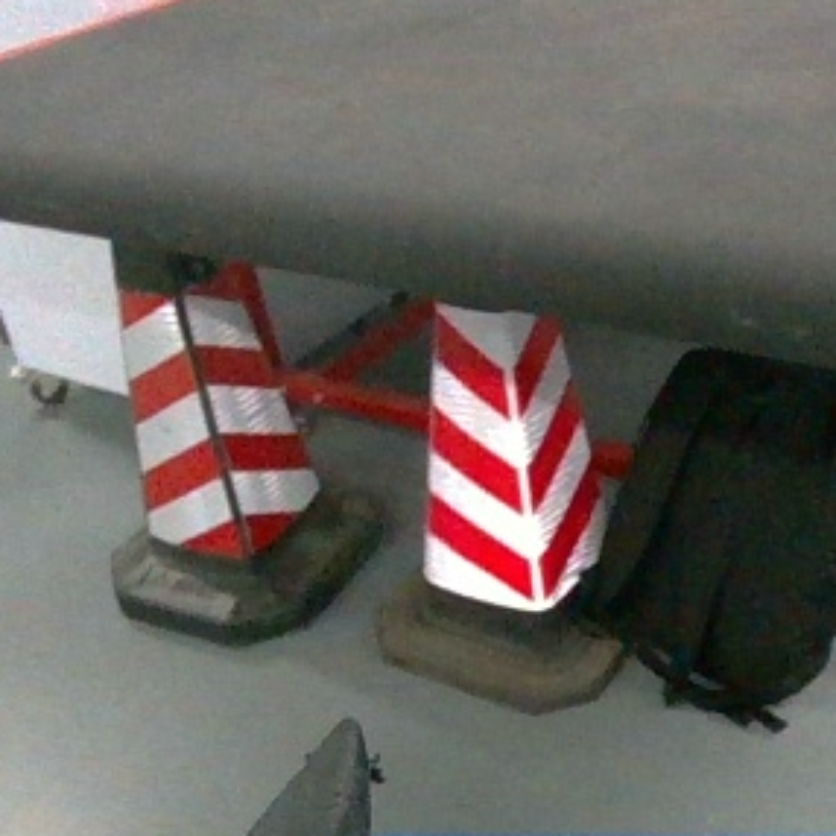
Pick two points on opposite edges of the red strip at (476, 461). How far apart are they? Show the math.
Physical size: about 14.8 cm
Edge pixels: (430, 427), (521, 496)
Size in pixels = sqrt((521 - 430)^2 + (496 - 427)^2) = 114 px
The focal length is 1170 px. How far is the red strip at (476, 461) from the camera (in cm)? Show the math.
Distance from the camera = focal length * physical size / size in pixels = 1170 * 14.8 / 114 = 151.9 cm
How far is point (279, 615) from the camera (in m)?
1.691
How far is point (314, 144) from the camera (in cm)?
108.3
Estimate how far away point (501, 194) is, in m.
0.941
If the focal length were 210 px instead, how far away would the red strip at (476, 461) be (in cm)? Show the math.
Distance from the camera = focal length * physical size / size in pixels = 210 * 14.8 / 114 = 27.3 cm
